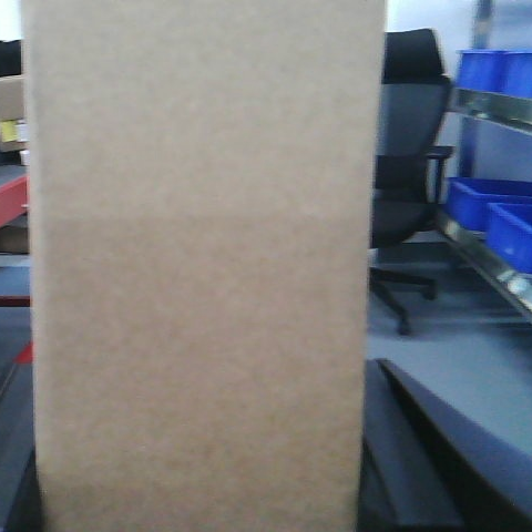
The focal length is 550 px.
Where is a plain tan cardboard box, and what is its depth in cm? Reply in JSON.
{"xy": [203, 141], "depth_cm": 7.1}
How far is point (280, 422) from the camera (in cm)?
8.0
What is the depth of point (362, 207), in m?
0.078
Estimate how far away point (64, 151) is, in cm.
7.2
